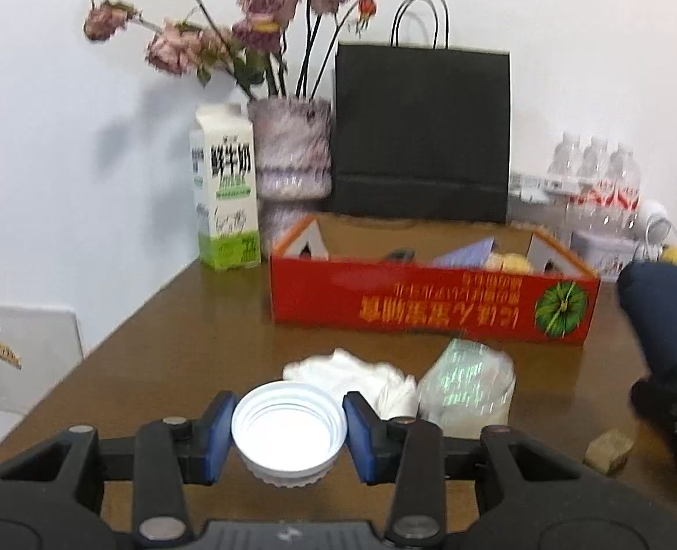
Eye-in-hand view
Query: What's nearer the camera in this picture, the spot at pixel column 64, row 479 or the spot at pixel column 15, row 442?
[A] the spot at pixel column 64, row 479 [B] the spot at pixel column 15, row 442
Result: A
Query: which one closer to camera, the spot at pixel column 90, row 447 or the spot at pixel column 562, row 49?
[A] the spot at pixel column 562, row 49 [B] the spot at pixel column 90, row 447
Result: B
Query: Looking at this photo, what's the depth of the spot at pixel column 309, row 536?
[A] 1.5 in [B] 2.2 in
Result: B
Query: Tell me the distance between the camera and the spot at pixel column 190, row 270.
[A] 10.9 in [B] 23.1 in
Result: B
